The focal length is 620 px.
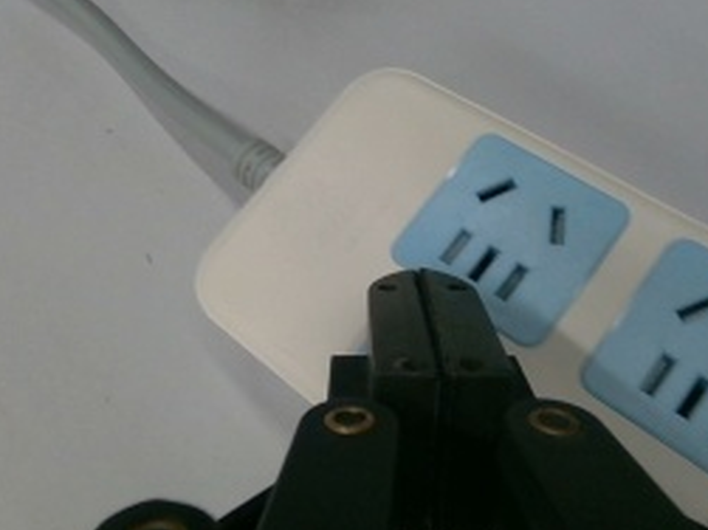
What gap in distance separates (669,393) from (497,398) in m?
0.050

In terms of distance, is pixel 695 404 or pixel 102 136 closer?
pixel 695 404

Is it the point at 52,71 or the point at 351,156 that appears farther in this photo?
the point at 52,71

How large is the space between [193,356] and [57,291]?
4.7cm

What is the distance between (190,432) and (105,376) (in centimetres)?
2.9

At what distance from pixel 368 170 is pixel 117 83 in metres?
0.106

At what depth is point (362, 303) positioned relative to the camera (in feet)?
0.388

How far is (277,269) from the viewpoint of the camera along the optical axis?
0.125 metres

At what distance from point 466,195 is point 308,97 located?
0.234ft

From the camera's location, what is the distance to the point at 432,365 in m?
0.068

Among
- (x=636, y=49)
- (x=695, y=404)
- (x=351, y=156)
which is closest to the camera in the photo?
(x=695, y=404)

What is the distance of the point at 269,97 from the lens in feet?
0.581

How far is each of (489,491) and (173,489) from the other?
0.097 m

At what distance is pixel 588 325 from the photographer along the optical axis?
107 millimetres

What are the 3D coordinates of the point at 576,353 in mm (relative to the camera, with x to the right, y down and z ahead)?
(39, 15, 106)

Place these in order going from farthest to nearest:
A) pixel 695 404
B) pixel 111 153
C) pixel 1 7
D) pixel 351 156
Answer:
pixel 1 7, pixel 111 153, pixel 351 156, pixel 695 404

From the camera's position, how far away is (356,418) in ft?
0.211

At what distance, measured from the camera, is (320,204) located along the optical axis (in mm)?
128

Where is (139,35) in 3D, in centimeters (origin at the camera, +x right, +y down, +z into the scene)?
(-6.9, -7.4, 19.8)

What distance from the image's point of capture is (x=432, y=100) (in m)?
0.131

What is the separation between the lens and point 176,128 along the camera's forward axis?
180mm

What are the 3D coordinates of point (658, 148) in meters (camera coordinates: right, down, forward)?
(0.073, -0.028, 0.147)

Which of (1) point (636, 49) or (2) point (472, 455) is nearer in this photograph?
(2) point (472, 455)
